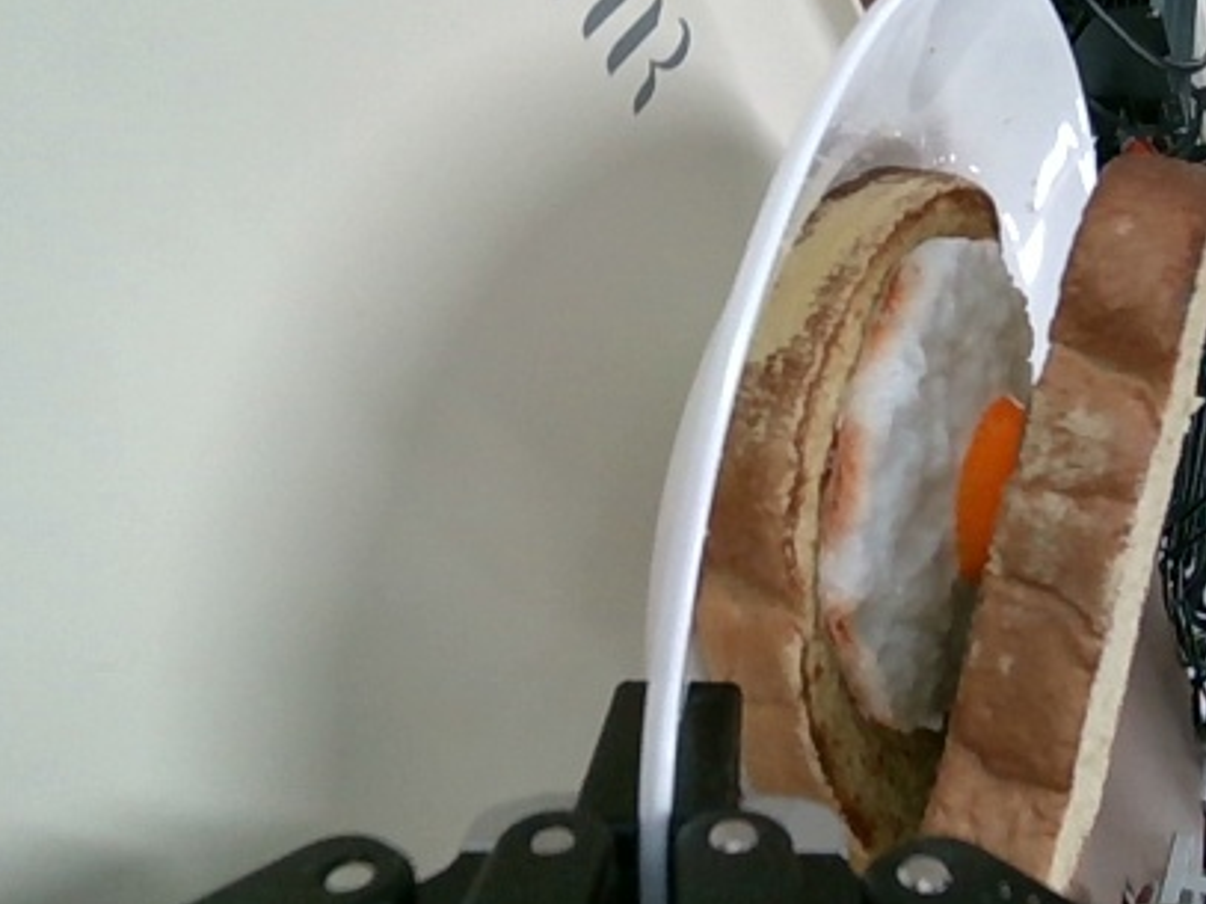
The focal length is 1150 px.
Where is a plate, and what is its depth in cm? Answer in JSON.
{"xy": [955, 78], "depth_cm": 22.1}
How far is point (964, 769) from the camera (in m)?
0.165
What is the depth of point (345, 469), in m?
0.166
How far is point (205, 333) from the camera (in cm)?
14.6
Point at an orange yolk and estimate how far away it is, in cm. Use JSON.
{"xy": [982, 463], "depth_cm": 19.8}
